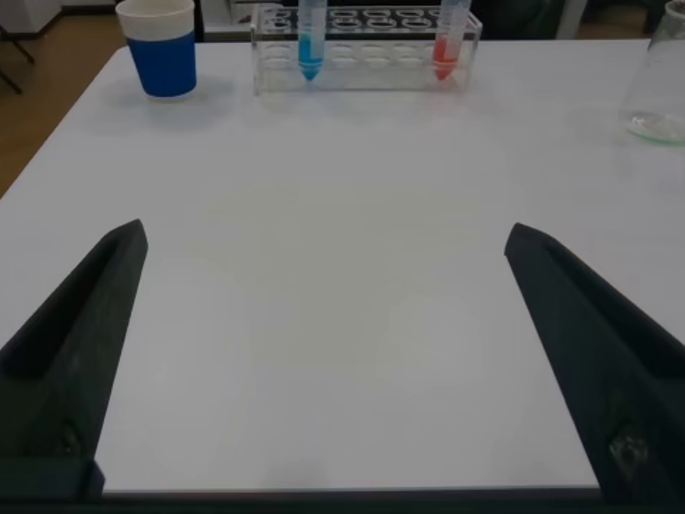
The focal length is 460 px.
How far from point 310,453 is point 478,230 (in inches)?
8.25

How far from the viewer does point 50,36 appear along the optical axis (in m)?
2.551

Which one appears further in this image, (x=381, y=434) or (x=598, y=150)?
(x=598, y=150)

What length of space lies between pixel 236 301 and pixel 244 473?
0.351 feet

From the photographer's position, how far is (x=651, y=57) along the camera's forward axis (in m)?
0.436

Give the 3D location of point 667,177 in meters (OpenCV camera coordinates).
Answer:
(0.275, -0.068, 0.424)

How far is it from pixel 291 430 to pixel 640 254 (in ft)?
0.907

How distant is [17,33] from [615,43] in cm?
315.2

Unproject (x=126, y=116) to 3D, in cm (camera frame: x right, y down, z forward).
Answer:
(-22.4, -14.6, 45.3)

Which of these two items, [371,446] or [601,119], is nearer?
[371,446]

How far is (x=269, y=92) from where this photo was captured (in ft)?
1.660

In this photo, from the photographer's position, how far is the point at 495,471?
0.227 m

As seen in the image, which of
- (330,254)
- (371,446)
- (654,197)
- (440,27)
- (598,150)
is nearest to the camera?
(371,446)

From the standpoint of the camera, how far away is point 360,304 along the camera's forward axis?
0.967 feet

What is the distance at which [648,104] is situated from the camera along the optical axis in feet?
1.473

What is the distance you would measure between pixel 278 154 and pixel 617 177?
0.292m

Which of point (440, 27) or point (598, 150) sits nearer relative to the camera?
point (598, 150)

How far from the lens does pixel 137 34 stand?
42.5 cm

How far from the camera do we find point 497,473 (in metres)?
0.227

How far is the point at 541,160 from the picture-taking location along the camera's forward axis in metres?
0.433

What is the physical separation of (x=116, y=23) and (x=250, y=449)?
3308 mm

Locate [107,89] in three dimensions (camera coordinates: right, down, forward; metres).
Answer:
(-0.267, -0.191, 0.494)

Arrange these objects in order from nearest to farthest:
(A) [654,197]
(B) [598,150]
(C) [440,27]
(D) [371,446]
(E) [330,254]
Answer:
(D) [371,446]
(E) [330,254]
(A) [654,197]
(B) [598,150]
(C) [440,27]
